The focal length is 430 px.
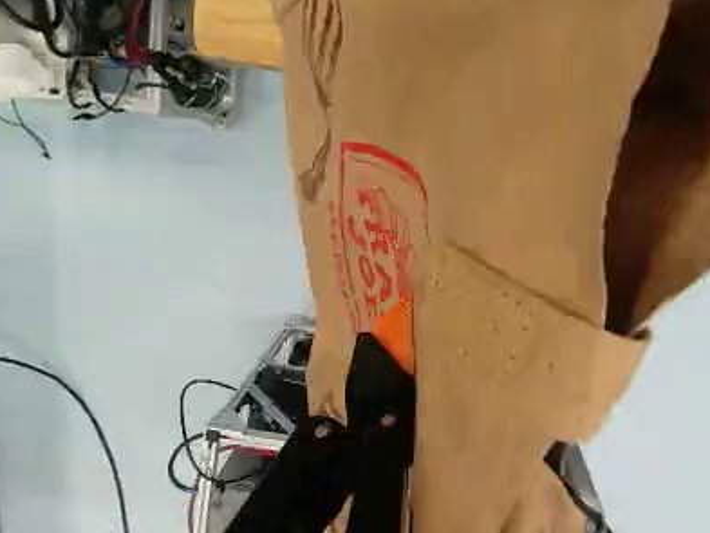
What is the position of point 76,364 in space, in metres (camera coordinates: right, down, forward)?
(-0.835, 0.292, 1.455)

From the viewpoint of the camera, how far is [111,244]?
4.418 ft

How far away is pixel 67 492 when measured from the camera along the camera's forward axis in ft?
5.109

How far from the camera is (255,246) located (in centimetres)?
129.2

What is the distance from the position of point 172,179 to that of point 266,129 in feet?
0.995

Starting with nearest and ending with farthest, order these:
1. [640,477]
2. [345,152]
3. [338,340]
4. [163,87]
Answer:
1. [345,152]
2. [338,340]
3. [163,87]
4. [640,477]

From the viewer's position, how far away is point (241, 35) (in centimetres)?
47.7

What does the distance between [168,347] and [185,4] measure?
3.120ft

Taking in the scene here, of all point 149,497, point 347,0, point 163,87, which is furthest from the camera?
point 149,497

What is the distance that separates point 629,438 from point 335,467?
152.2cm

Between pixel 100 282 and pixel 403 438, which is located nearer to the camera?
pixel 403 438

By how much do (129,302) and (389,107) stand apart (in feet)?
4.680

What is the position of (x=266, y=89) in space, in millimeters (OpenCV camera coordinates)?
(-232, -474, 1176)

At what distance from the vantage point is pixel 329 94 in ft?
0.596

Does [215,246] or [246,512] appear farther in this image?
[215,246]

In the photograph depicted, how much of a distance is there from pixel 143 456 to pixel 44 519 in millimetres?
422

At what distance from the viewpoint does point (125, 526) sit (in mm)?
1569

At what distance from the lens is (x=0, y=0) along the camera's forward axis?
2.215 feet

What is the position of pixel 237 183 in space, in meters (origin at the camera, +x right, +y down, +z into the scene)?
(-0.321, -0.234, 1.252)

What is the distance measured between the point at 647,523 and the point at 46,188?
6.939ft

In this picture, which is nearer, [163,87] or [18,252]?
[163,87]

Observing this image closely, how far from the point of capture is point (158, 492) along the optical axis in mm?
1535

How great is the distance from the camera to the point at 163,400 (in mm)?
1454
